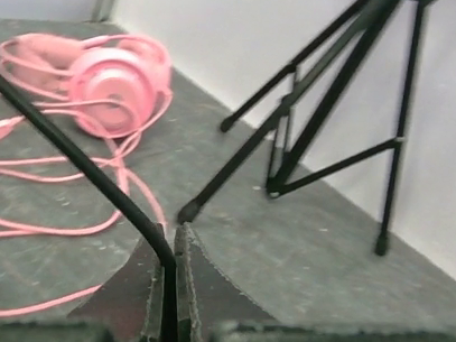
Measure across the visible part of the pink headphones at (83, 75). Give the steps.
Real span ≈ 10.3 cm
Edge pixels: (83, 129), (84, 40)
Span in pixels = √((84 - 83)² + (129 - 40)²) = 89 px
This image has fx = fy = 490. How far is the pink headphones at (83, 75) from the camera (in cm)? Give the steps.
Depth = focal length · real span / span in pixels = 490 · 10.3 / 89 = 56.7 cm
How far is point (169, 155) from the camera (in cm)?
60.9
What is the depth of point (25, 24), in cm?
76.4
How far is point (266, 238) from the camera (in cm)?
54.1
